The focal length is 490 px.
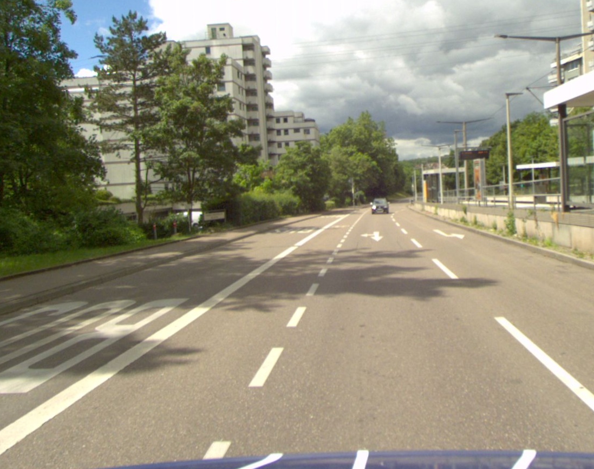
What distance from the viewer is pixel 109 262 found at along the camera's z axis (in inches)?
582

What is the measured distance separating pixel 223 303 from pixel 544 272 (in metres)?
6.33

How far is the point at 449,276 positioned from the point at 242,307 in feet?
14.0

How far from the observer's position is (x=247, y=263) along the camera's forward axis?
13.8 metres

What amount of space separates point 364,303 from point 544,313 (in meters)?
2.68

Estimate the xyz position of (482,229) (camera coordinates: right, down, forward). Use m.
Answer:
(7.64, -0.19, 19.21)

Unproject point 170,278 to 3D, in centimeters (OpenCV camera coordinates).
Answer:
(-277, 97, 1187)

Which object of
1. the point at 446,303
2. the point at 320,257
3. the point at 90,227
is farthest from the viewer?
the point at 90,227

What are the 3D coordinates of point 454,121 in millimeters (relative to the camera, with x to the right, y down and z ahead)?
(17951, -12693, 52697)

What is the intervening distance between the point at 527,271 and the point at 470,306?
3660 mm

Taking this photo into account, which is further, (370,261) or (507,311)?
(370,261)

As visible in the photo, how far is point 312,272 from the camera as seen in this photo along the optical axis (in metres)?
11.5

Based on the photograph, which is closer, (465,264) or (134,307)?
(134,307)

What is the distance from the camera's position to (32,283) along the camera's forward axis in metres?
11.3

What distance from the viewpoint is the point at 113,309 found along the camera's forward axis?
28.6 feet

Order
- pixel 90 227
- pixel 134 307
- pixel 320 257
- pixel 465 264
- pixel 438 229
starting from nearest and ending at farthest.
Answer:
pixel 134 307
pixel 465 264
pixel 320 257
pixel 90 227
pixel 438 229

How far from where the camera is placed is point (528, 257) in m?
12.0

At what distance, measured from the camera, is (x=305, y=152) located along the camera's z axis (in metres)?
50.6

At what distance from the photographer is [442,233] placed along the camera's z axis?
67.0ft

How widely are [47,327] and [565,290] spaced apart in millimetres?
7964

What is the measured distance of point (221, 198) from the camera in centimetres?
2832

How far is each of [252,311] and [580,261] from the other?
23.0ft

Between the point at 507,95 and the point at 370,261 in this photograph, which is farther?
the point at 507,95
